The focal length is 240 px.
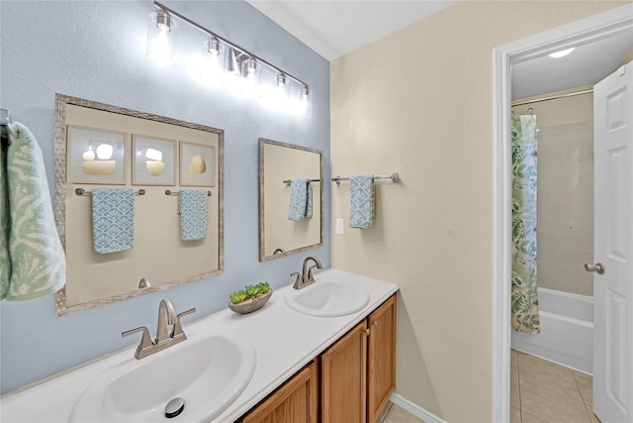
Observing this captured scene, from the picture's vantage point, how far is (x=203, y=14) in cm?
115

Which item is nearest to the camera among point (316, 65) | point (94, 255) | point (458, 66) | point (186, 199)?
point (94, 255)

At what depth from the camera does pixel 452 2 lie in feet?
4.40

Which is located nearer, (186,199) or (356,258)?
(186,199)

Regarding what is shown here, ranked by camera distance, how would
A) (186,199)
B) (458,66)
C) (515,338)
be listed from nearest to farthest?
(186,199) → (458,66) → (515,338)

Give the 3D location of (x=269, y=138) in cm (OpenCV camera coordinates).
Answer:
(-29, -44, 147)

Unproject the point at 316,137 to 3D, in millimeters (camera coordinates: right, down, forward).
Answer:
(4, -556, 1813)

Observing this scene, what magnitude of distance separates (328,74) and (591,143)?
2.47 metres

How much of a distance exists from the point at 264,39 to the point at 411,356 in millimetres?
2161

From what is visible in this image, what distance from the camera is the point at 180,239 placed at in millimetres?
1104

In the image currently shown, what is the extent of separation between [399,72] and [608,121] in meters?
1.20

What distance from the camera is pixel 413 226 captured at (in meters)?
1.54

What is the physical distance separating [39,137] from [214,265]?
76cm

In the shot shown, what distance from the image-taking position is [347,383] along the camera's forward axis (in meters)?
1.14

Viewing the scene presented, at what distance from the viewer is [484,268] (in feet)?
4.27

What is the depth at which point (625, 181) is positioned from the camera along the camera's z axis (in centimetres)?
122

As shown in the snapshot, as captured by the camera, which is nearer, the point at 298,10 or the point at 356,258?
the point at 298,10

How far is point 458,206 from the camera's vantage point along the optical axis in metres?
1.38

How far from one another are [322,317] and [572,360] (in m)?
2.24

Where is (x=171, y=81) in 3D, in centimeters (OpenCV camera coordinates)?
(-63, -56, 105)

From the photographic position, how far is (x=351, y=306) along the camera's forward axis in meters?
1.36

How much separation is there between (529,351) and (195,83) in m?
3.19
